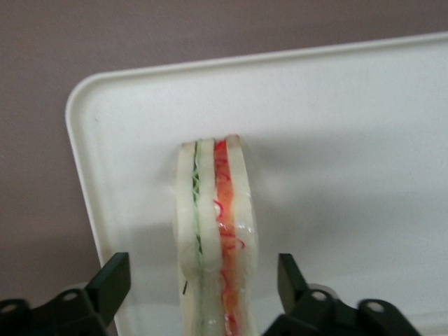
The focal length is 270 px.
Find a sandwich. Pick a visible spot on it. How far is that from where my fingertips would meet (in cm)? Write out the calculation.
Where the fingertips would meet: pixel (205, 258), depth ≈ 16.3 cm
Sandwich: pixel (213, 231), depth ≈ 15.0 cm
Forward = object depth - fingertip depth = 15.0 - 16.3 = -1.3 cm
Right of the fingertips ≈ 0.5 cm
Down from the fingertips ≈ -1.9 cm
Straight-line distance = sqrt(forward^2 + right^2 + down^2) = sqrt((-1.3)^2 + 0.5^2 + (-1.9)^2) = 2.4 cm
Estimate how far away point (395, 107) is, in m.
0.22
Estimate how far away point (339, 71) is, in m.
0.21
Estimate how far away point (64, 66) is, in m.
0.21
